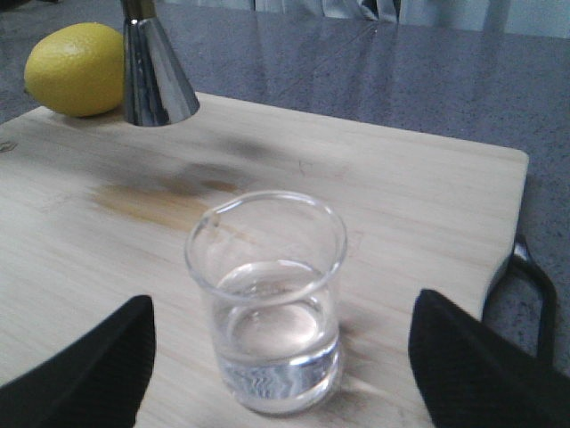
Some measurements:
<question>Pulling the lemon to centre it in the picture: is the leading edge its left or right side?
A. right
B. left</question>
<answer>A</answer>
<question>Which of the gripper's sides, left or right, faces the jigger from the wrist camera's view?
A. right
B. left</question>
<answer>B</answer>
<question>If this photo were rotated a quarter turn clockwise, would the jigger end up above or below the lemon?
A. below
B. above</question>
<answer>A</answer>
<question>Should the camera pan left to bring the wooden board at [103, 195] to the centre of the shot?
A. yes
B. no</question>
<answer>A</answer>
